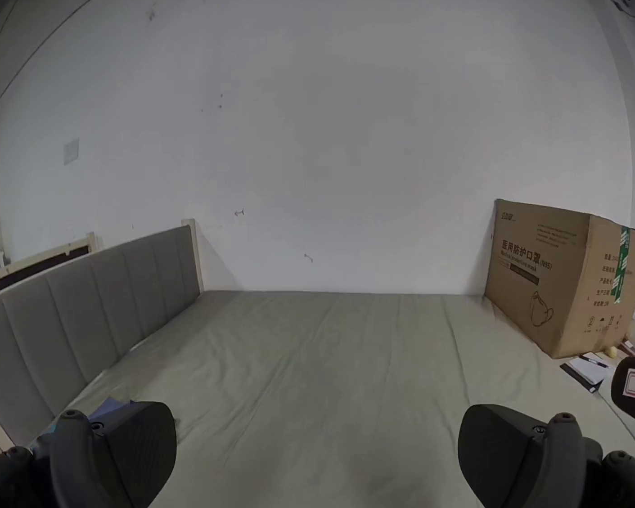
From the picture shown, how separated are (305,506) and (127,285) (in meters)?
0.840

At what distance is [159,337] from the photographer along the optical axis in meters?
0.788

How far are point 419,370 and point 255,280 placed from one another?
2.930 ft

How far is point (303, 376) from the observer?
2.016 ft

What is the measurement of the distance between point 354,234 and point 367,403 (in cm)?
78.0

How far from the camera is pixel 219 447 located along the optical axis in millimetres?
380

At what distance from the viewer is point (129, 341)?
0.698m

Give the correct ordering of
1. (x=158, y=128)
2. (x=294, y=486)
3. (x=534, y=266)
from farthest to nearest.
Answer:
(x=158, y=128)
(x=534, y=266)
(x=294, y=486)

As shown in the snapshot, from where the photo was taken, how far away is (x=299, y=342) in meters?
0.784

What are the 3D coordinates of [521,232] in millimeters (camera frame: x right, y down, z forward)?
(848, -113, 848)

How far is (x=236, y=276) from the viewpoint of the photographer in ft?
4.137

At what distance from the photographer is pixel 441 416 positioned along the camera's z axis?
44.4cm

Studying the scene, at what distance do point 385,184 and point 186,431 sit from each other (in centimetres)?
113.2

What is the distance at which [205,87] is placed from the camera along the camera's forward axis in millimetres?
1045

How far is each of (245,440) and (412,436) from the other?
343 millimetres

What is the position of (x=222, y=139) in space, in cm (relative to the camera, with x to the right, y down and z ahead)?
(-44.8, -56.0, 110.8)

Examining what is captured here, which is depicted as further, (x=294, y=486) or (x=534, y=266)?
(x=534, y=266)

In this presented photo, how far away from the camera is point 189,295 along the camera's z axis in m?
1.113

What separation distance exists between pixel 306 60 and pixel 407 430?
1406 millimetres

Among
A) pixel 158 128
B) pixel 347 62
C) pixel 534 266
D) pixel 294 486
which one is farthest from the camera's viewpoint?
pixel 158 128

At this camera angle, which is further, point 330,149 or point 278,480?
point 330,149

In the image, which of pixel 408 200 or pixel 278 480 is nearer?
pixel 278 480

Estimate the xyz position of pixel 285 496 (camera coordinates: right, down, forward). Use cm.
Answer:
(-5.5, 39.5, 28.7)
